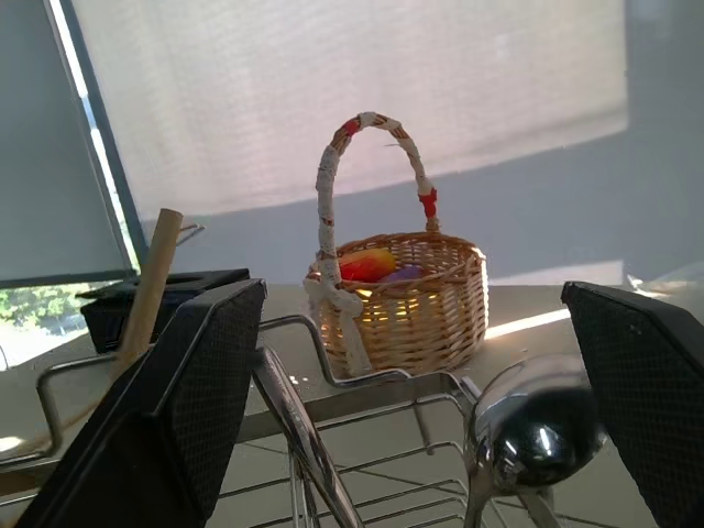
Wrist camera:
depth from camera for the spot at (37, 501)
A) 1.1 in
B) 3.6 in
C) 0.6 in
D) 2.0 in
D
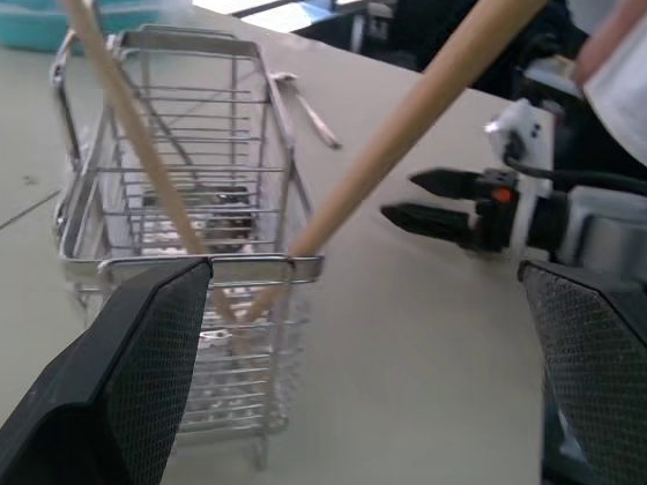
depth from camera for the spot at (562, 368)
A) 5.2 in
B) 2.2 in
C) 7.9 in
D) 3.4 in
D
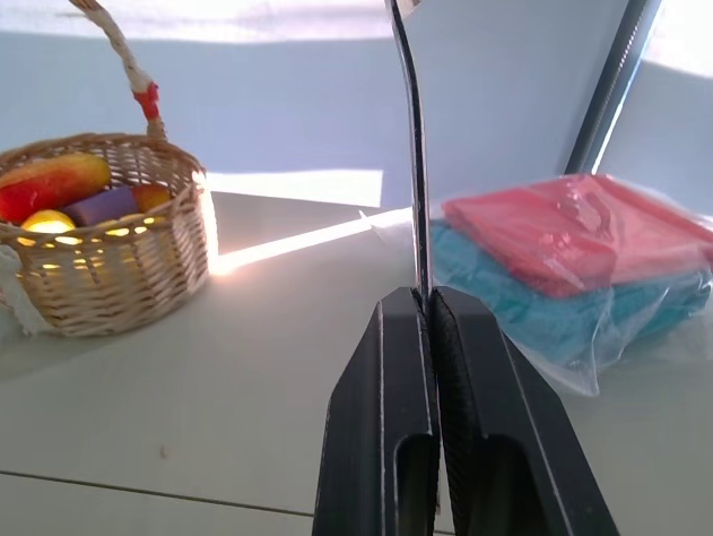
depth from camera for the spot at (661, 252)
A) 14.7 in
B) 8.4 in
A
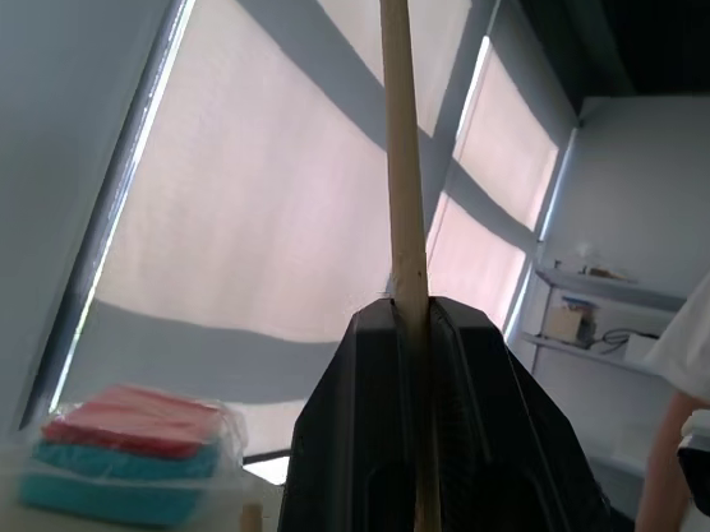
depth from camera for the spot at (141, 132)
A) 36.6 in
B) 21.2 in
A
